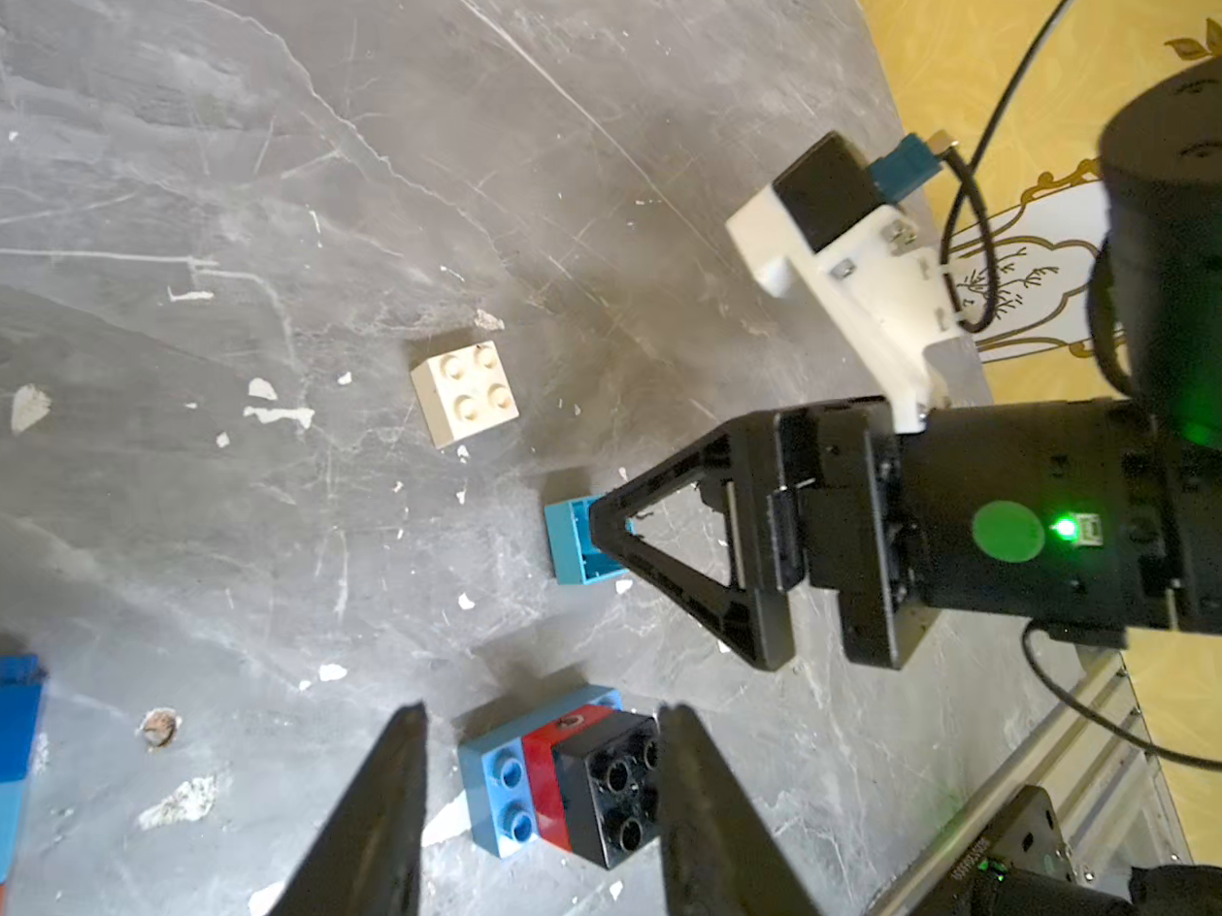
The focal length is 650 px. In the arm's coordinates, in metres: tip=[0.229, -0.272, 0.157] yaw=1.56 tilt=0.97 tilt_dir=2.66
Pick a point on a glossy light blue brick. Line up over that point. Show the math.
Glossy light blue brick: at (577, 571)
Spot straight below the gripper: (281, 683)
Error right in the image ≈ 0.104 m
Error up in the image ≈ 0.035 m
Image right, in the arm's axes = (cos(yaw), sin(yaw)) = (cos(1.56), sin(1.56)) = (0.011, 1.000)
Image up, in the arm's axes = (-sin(yaw), cos(yaw)) = (-1.000, 0.011)
Move = error right * image right + error up * image up = 0.104 * (0.011, 1.000) + 0.035 * (-1.000, 0.011) = (-0.034, 0.104) m
New position = tip + move = (0.229, -0.272) + (-0.034, 0.104) = (0.195, -0.168) m
Distance to move = sqrt((-0.034)^2 + 0.104^2) = 0.109 m
Lined up already (within 0.02 m)? 0.109 >= 0.02, so no
